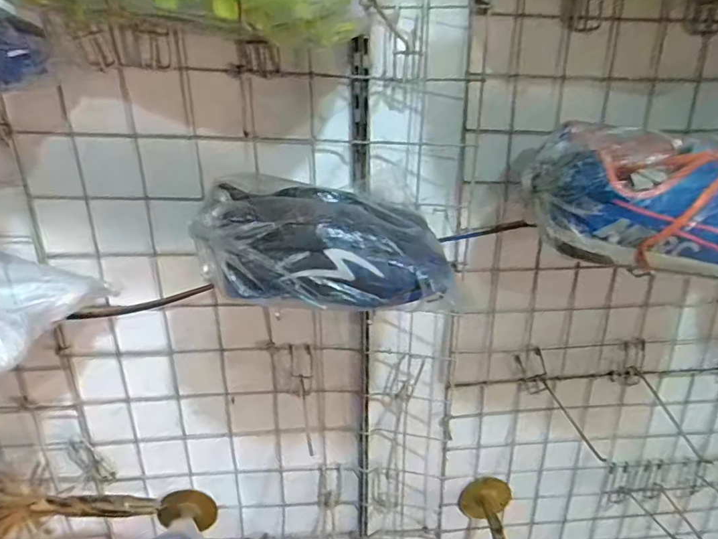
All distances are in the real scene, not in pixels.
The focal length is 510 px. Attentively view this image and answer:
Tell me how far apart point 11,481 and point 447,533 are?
572 mm

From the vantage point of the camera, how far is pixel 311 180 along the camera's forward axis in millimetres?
542

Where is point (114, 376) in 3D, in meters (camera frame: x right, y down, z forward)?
(-0.282, 0.126, 0.604)

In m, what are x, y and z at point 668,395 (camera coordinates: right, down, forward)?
(0.439, 0.178, 0.688)

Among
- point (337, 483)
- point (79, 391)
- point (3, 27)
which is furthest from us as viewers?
point (337, 483)

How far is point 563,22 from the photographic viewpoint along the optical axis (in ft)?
1.677

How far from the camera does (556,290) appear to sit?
23.59 inches

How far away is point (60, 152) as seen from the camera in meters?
0.521

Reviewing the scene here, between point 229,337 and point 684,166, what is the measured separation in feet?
1.572

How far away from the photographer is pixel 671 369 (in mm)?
660

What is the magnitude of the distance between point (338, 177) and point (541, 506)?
562 mm

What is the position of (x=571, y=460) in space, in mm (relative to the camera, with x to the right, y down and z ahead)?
(303, 272, 690)

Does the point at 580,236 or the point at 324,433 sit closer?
the point at 580,236

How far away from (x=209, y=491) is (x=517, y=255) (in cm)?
49.8

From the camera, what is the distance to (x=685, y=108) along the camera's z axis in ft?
1.772

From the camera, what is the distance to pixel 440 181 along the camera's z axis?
54.7cm

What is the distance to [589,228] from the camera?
410 mm

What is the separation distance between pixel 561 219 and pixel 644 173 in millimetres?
73

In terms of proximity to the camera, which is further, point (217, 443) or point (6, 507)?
point (217, 443)

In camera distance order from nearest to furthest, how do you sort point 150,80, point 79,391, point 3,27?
point 3,27, point 150,80, point 79,391

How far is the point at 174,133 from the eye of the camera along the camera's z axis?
52.3cm

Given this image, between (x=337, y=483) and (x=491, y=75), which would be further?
(x=337, y=483)

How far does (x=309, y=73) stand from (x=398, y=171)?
0.123 metres
